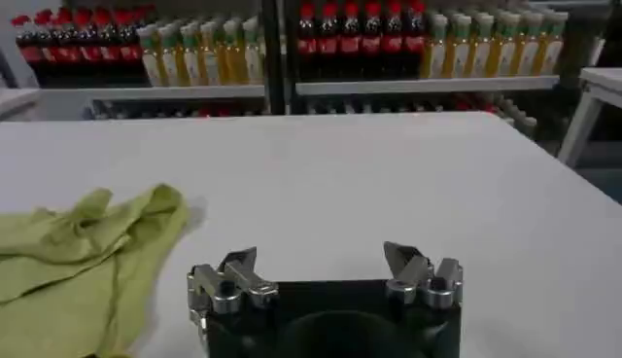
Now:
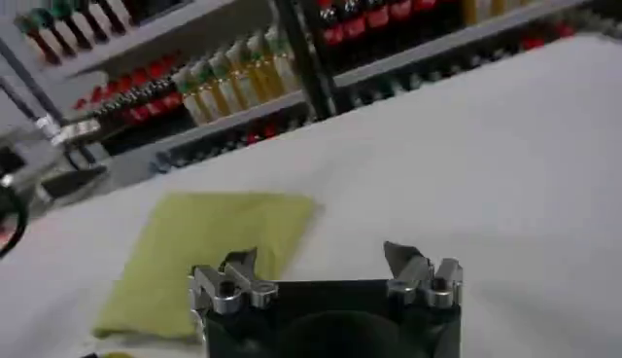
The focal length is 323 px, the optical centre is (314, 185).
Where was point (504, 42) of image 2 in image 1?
[445, 102]
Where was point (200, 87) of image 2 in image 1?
[165, 49]
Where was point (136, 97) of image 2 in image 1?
[91, 36]
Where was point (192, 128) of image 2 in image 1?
[144, 87]
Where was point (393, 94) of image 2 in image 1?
[348, 114]
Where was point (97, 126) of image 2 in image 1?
moved
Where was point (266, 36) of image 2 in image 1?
[244, 25]
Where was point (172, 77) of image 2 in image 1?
[137, 30]
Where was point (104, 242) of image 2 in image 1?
[18, 167]
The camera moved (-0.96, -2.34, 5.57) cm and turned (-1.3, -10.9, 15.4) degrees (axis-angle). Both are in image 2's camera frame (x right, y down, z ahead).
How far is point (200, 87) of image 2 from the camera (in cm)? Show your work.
Same point in image 1: (165, 49)
Lens distortion: small
Without the rotation = (165, 49) rotated by (1.3, 10.9, -15.4) degrees = (204, 85)
Disparity in x = 204 − 200 = 4 px, too small to triangulate
Depth ≈ 113.0 cm
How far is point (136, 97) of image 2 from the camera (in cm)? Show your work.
Same point in image 1: (91, 36)
Lens distortion: small
Without the rotation = (91, 36) rotated by (1.3, 10.9, -15.4) degrees = (142, 95)
Disparity in x = 142 − 136 = 6 px, too small to triangulate
Depth ≈ 116.2 cm
